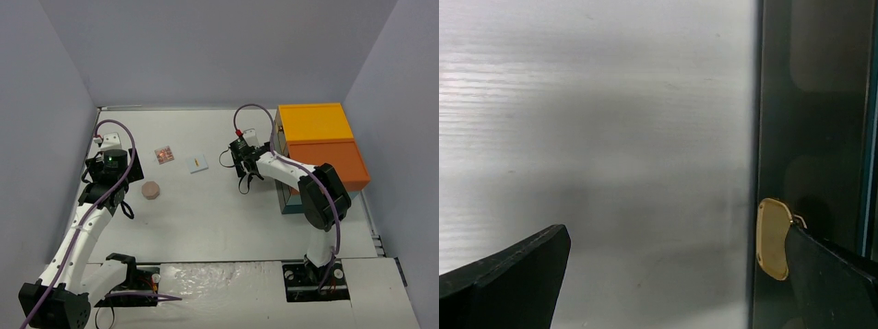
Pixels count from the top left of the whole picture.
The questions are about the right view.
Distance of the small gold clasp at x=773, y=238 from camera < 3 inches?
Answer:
no
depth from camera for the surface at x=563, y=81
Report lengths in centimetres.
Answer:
It's about 17.5 centimetres away.
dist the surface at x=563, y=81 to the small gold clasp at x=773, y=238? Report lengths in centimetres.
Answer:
That's roughly 12.7 centimetres.
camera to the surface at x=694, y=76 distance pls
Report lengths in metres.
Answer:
It's roughly 0.196 metres from the lens.
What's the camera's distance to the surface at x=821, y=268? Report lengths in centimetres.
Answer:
It's roughly 10.8 centimetres from the lens.
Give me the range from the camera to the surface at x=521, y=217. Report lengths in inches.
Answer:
I'd say 6.9 inches.
